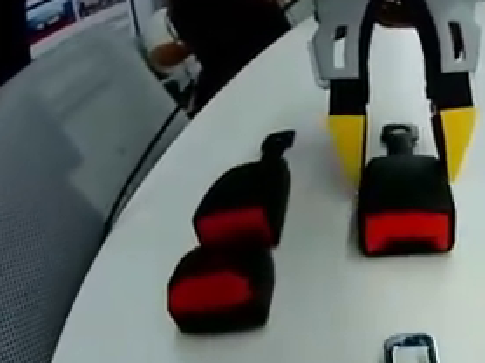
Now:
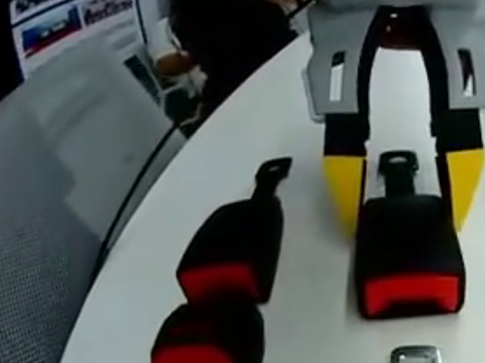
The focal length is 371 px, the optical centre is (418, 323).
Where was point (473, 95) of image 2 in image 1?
[463, 61]
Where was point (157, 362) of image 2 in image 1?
[174, 293]
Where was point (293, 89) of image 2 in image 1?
[294, 73]
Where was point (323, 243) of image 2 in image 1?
[327, 200]
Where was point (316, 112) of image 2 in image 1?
[322, 78]
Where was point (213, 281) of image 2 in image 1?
[228, 224]
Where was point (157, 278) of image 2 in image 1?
[168, 233]
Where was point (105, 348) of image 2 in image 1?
[115, 297]
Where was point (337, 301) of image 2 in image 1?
[339, 246]
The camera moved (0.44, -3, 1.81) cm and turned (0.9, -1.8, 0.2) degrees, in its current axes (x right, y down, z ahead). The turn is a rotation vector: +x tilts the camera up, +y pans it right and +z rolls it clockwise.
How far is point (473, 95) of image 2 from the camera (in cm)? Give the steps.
Match in image 1: (463, 61)
Lens distortion: too large to triangulate
Depth: about 17.1 cm
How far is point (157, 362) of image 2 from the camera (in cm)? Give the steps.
Match in image 1: (174, 293)
Lens distortion: too large to triangulate
Depth: about 13.9 cm
